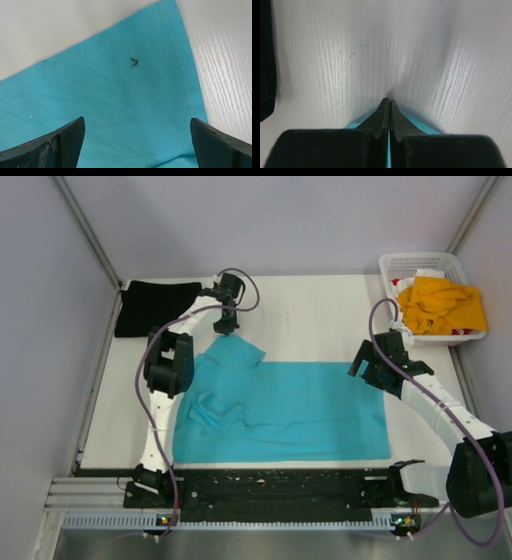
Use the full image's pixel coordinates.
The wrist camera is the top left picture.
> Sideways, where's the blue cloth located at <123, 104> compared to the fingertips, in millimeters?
left 19 millimeters
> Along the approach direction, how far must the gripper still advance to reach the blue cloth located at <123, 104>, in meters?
0.058 meters
